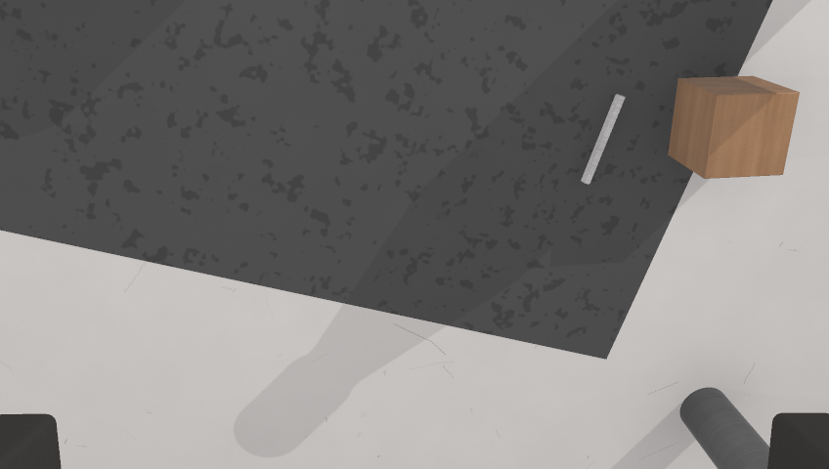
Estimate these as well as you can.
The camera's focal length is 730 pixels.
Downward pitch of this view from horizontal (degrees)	66
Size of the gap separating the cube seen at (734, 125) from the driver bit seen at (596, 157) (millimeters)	25
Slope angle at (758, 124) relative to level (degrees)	0
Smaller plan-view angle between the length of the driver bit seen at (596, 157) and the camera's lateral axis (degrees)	73
